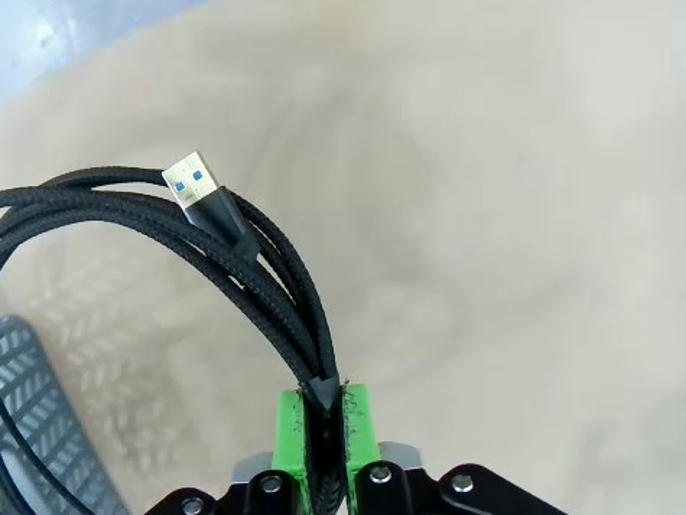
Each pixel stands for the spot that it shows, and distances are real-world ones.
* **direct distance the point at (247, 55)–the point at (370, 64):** 6 cm
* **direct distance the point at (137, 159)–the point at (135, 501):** 23 cm
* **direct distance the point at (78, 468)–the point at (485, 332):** 27 cm
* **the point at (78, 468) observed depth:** 29 cm
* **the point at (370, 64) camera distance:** 26 cm
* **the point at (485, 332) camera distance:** 29 cm
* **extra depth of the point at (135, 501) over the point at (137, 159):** 4 cm
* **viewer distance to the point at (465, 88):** 26 cm
